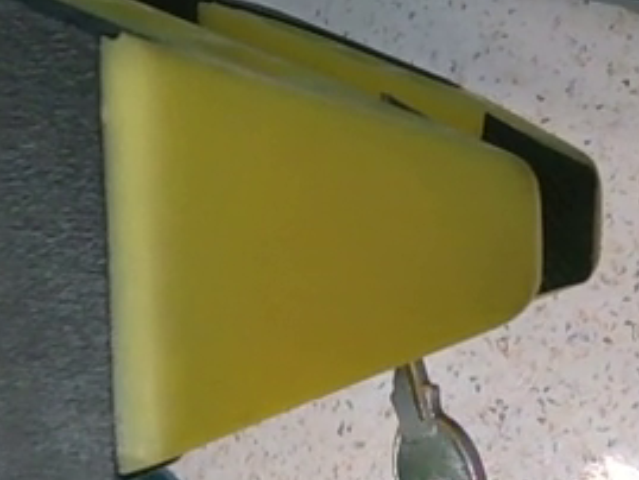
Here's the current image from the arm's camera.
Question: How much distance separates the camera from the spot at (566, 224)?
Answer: 10.6 cm

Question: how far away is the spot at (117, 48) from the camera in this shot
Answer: 7.3 cm

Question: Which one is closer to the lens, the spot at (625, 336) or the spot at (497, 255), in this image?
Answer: The spot at (497, 255)

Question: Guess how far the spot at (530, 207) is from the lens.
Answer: 8.4 cm

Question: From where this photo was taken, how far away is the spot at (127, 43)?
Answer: 7.3 cm

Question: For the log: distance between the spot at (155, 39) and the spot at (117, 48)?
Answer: 0.4 cm

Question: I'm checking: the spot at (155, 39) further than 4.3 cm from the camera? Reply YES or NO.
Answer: YES

